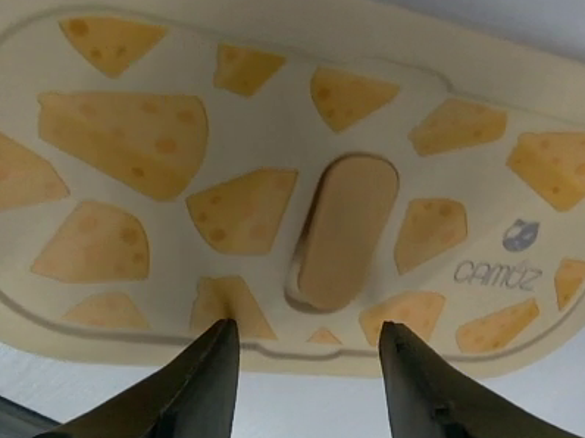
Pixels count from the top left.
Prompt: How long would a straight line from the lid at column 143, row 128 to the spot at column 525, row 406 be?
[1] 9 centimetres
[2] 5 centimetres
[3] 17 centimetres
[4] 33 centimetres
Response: [3]

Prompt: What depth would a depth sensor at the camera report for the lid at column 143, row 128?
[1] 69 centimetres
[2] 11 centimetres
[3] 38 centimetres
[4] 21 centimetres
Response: [2]

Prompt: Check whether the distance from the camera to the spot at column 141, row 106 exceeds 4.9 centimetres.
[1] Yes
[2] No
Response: [1]

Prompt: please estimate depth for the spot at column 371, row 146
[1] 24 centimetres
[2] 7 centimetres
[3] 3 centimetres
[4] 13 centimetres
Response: [4]

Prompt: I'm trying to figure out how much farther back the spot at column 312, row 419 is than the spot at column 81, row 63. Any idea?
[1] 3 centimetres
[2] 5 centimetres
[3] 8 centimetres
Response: [3]

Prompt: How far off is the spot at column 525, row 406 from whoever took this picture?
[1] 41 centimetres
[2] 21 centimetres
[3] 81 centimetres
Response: [2]

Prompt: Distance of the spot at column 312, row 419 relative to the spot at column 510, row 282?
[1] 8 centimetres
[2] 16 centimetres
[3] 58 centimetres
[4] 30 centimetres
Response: [1]

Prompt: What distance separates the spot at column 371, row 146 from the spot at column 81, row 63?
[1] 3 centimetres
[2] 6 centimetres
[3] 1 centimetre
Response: [2]

